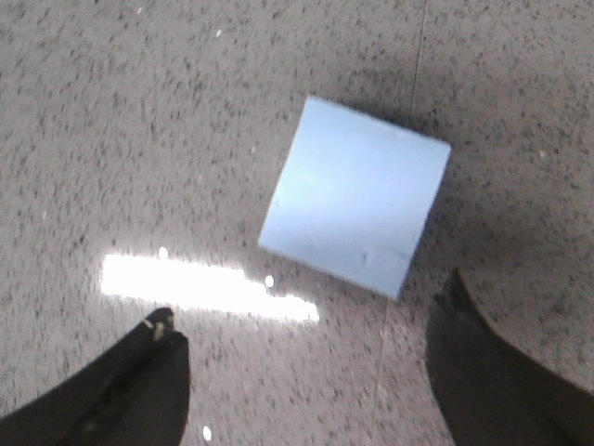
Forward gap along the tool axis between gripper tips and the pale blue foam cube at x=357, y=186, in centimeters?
About 7 cm
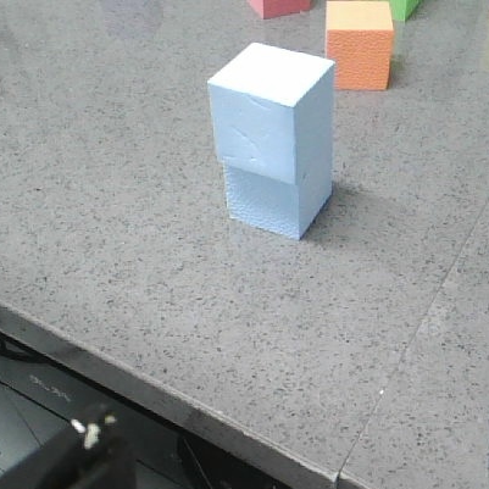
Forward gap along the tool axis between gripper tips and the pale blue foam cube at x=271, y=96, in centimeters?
About 27 cm
